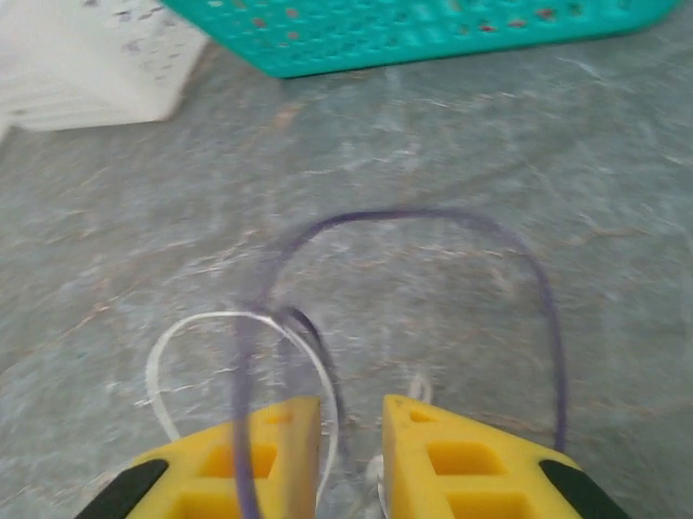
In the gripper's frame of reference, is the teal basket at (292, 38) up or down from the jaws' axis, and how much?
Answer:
Up 7.8 cm
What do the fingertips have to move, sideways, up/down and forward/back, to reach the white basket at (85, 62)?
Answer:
Left 14.3 cm / up 6.8 cm / forward 17.9 cm
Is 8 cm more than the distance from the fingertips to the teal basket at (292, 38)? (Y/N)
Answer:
N
